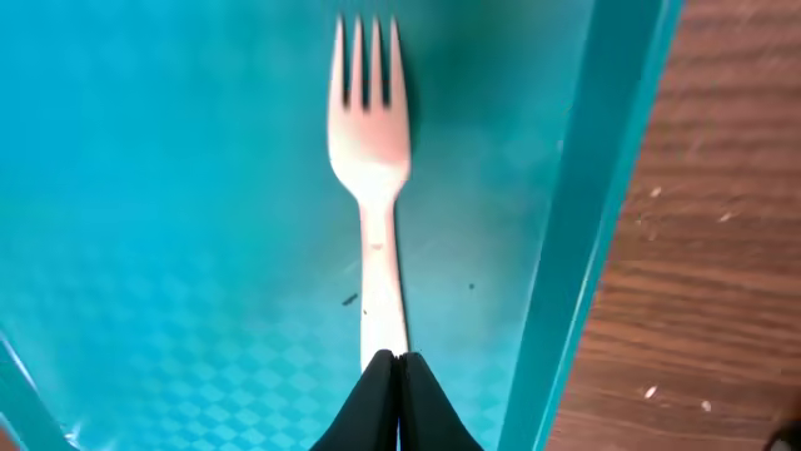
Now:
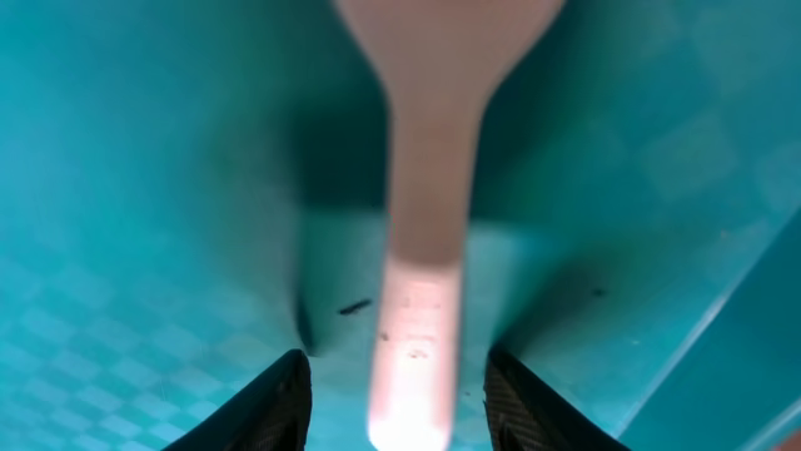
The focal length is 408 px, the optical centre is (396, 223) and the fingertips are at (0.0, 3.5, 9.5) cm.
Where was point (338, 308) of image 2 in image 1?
[342, 301]
